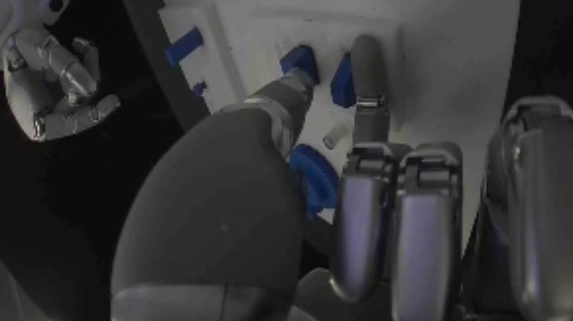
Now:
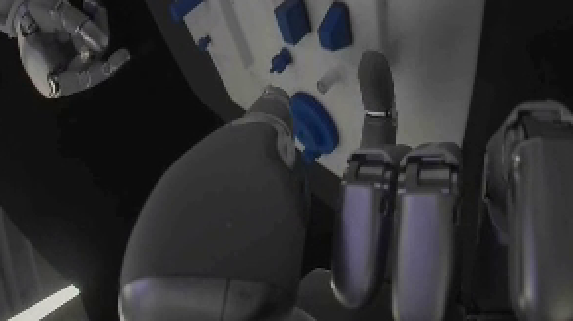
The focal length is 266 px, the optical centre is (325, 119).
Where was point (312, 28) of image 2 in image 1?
[320, 81]
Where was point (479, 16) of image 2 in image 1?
[506, 69]
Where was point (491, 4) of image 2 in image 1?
[518, 56]
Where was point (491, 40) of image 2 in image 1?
[516, 93]
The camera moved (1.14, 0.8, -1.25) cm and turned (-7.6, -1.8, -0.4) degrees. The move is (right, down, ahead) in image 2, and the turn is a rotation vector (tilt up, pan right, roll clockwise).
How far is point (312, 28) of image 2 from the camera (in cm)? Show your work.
In image 1: (320, 81)
Lens distortion: too large to triangulate
Depth ≈ 17.8 cm
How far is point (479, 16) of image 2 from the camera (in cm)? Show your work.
In image 1: (506, 69)
Lens distortion: too large to triangulate
Depth ≈ 10.4 cm
